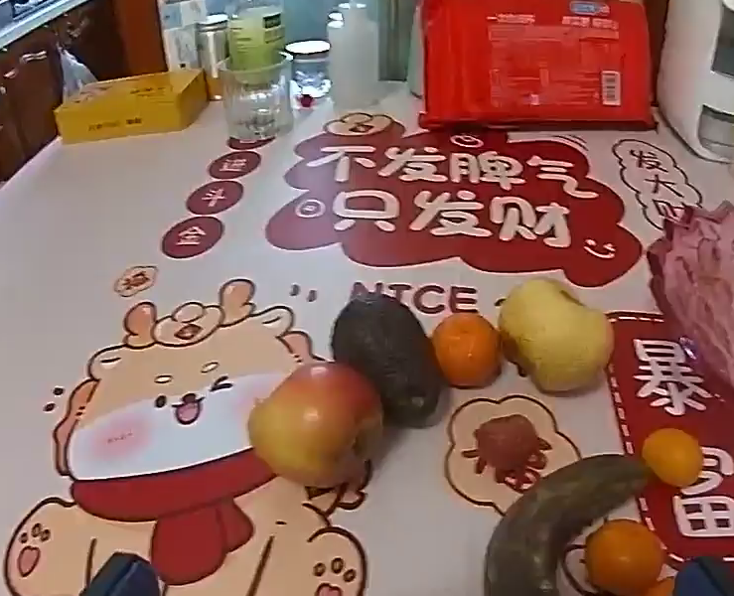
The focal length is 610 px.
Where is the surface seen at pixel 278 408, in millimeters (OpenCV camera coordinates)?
(-43, 53, 291)

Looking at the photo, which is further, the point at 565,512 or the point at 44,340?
the point at 44,340

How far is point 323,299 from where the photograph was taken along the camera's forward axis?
444 mm

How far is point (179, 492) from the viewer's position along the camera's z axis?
1.044ft

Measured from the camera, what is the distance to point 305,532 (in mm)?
298

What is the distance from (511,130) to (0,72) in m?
1.531

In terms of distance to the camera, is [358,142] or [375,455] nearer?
[375,455]

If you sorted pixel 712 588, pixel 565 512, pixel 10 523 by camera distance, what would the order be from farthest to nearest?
pixel 10 523, pixel 565 512, pixel 712 588

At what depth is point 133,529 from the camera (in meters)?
0.299

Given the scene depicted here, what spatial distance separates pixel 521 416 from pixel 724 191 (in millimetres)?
447

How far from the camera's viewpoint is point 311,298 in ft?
1.458

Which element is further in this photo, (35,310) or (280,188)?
(280,188)

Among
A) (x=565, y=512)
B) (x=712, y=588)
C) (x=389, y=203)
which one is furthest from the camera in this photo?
(x=389, y=203)

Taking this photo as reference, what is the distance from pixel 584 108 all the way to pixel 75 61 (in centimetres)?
176.9

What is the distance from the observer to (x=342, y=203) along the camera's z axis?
550 mm

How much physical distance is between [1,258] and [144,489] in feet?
1.115

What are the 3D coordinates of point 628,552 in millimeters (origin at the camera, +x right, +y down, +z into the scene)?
(121, 116, 247)

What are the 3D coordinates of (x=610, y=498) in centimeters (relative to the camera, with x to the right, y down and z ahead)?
(12.3, 9.9, 28.0)

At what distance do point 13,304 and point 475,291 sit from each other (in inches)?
15.00

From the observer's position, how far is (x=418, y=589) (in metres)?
0.271

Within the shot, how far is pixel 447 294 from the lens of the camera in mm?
446

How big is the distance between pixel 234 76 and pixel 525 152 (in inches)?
12.76

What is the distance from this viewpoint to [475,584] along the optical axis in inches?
10.69
